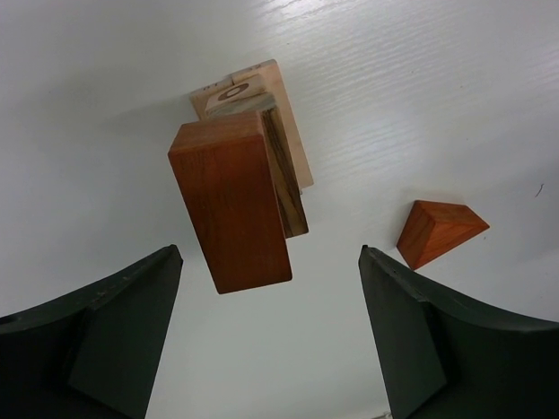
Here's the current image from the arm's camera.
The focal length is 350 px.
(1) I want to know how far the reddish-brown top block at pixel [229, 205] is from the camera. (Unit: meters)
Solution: 0.115 meters
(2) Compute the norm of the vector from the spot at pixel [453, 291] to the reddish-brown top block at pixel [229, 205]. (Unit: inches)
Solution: 2.8 inches
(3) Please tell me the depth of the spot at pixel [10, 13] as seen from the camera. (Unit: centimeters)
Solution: 16.8 centimeters
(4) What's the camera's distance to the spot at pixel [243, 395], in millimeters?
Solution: 339 millimeters
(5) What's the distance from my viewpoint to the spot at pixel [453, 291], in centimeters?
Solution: 9.2 centimeters
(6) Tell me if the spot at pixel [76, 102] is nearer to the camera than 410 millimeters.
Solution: yes
